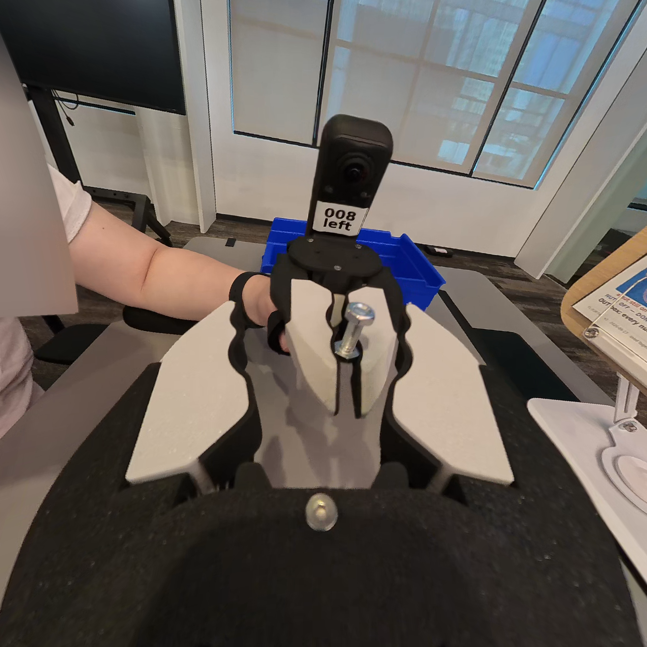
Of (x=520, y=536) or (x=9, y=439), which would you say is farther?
(x=9, y=439)

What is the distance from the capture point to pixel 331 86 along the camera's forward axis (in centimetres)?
222.5

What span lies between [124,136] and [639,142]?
4.301 metres

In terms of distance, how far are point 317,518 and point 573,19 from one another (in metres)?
3.625

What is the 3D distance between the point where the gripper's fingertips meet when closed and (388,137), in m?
0.113

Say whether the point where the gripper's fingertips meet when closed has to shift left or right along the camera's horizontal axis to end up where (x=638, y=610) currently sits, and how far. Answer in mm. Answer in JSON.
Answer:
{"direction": "right", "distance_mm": 258}

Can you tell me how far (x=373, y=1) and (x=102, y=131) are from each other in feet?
7.620

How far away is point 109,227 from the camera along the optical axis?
311mm

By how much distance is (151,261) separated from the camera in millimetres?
336

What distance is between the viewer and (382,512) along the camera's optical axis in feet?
0.160

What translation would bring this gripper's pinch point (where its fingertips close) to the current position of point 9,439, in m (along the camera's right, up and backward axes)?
(-0.291, -0.118, -0.109)

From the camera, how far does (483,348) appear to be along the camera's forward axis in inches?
18.69

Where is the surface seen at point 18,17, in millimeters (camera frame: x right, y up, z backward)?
(-1137, 1142, -1013)

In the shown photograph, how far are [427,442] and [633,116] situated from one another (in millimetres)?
3626

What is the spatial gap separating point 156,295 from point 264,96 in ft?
8.703

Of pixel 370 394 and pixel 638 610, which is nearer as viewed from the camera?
pixel 370 394

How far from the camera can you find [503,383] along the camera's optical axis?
0.081 m

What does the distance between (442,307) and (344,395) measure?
1.101ft

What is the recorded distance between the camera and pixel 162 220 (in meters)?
2.339

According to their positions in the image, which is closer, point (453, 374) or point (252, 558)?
point (252, 558)

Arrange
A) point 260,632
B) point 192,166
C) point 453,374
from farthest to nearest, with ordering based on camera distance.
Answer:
point 192,166
point 453,374
point 260,632

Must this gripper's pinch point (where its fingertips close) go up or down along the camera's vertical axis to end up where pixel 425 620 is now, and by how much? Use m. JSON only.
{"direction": "down", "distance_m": 0.051}

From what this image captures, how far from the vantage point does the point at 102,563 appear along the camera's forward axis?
0.045 m

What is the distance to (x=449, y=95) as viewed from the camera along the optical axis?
230.3 centimetres

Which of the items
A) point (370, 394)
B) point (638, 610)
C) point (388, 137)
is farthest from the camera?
point (638, 610)

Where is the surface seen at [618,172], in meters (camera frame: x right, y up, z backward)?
(2.612, 1.341, -2.403)

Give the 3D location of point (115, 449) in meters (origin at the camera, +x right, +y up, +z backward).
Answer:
(-0.048, -0.029, -0.062)
